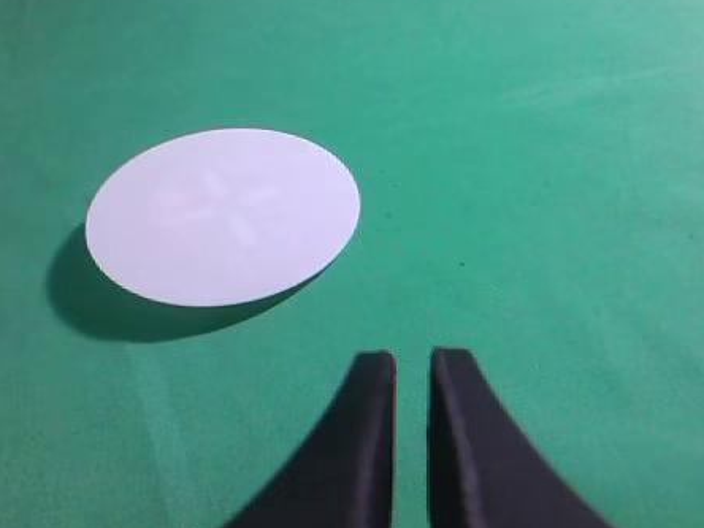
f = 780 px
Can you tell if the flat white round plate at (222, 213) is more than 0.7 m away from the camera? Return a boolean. false
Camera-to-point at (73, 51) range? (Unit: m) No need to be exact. 0.50
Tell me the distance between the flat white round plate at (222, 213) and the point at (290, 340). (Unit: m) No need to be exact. 0.08
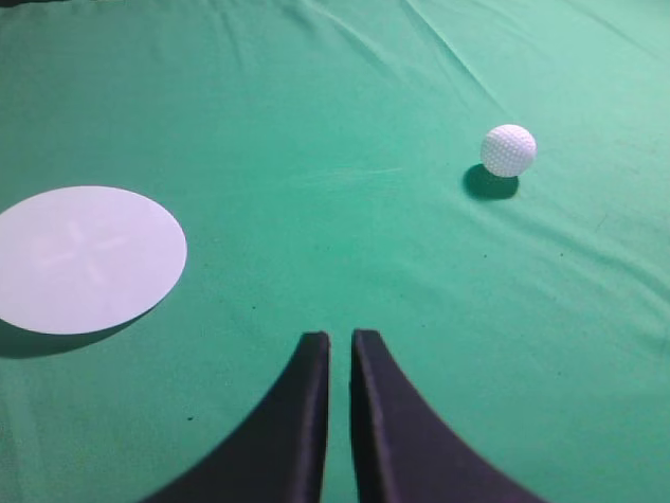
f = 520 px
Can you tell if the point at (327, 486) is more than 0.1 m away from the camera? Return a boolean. true
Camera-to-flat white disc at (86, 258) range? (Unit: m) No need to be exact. 0.31
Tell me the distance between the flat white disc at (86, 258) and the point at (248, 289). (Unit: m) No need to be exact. 0.10
